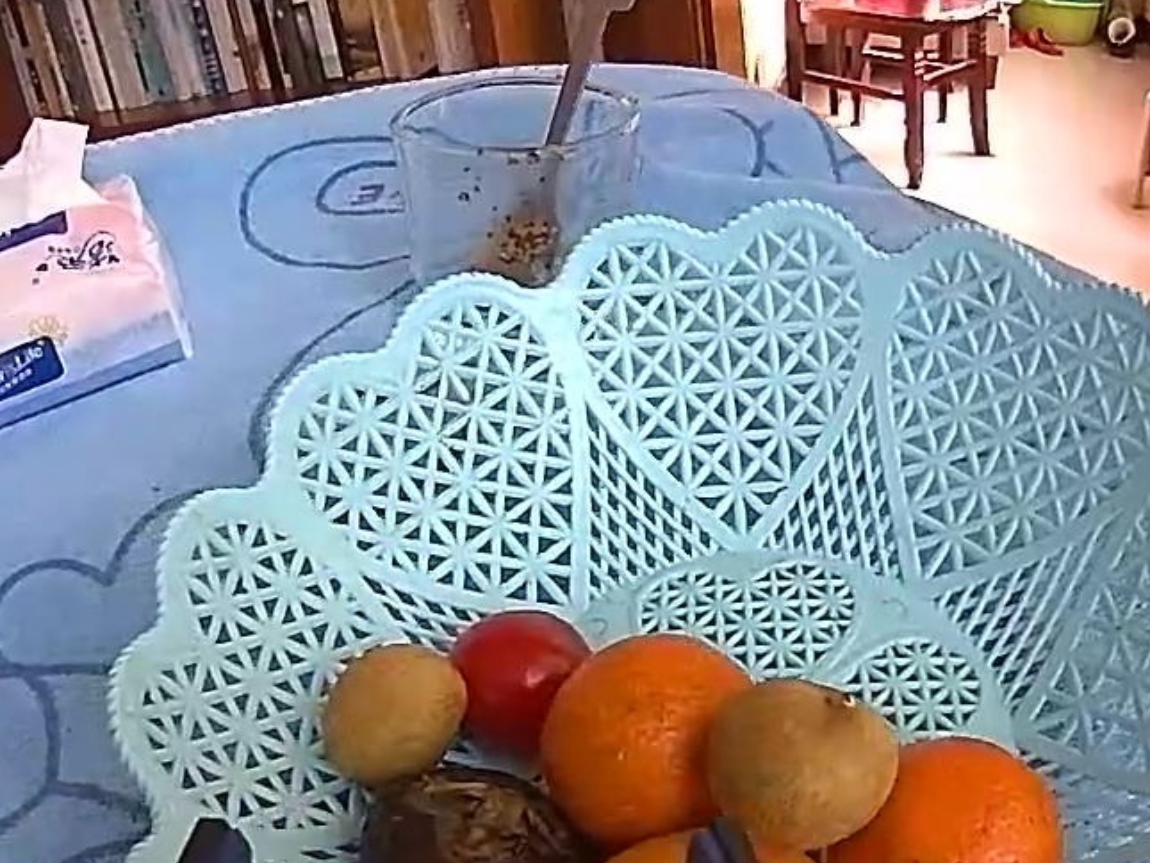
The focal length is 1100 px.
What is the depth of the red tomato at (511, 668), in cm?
20.8
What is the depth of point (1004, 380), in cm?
21.1
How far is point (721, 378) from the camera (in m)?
0.246
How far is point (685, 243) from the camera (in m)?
0.240
